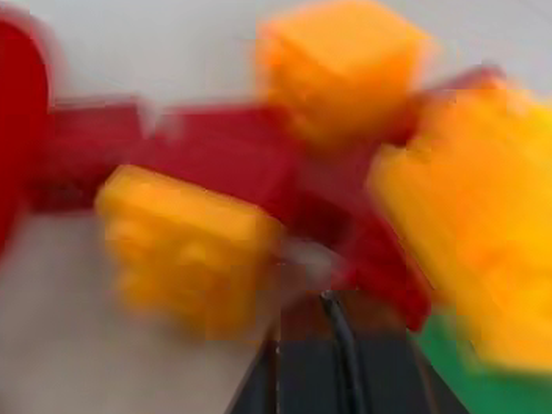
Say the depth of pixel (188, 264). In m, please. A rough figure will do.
Approximately 0.12 m
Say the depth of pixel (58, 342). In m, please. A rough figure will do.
Approximately 0.12 m
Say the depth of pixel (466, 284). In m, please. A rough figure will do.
Approximately 0.11 m
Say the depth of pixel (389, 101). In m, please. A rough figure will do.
Approximately 0.17 m
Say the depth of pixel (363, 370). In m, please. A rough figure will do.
Approximately 0.07 m
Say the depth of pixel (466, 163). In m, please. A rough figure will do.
Approximately 0.12 m
